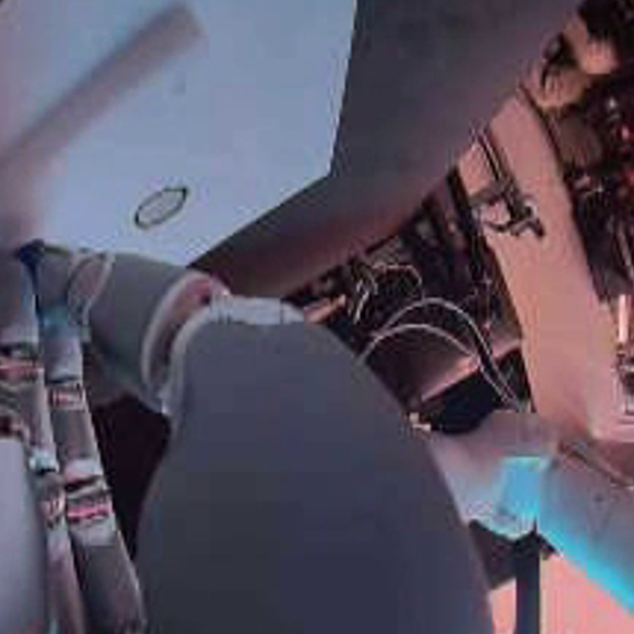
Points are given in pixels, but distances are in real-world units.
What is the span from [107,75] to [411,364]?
5.359 feet

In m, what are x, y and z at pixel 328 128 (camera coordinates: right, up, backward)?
(0.009, 0.072, -0.193)

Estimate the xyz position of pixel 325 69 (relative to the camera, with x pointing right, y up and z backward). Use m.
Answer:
(0.008, 0.073, -0.145)

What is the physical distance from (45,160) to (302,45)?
0.276 ft

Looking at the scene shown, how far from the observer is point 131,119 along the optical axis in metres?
0.094

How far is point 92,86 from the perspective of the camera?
0.257 feet

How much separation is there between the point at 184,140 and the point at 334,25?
0.058 m

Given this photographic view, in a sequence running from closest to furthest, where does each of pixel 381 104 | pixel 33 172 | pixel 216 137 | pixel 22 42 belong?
pixel 22 42
pixel 33 172
pixel 216 137
pixel 381 104

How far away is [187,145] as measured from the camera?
125mm

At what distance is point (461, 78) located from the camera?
9.35 inches

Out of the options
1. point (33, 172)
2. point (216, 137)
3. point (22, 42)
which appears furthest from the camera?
point (216, 137)

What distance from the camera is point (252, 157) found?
6.60 inches

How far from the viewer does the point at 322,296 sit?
1.656m

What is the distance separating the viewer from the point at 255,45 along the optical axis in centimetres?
10.9

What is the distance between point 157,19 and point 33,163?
1.62 inches

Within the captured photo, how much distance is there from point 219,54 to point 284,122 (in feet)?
0.195

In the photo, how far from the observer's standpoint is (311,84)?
14.8 centimetres

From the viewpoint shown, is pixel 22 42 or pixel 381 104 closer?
pixel 22 42

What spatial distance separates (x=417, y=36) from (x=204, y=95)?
10.7 cm

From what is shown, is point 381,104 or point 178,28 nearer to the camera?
point 178,28

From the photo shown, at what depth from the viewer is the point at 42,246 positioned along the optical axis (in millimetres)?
103

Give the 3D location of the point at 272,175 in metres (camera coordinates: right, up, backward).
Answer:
(-0.019, 0.056, -0.197)
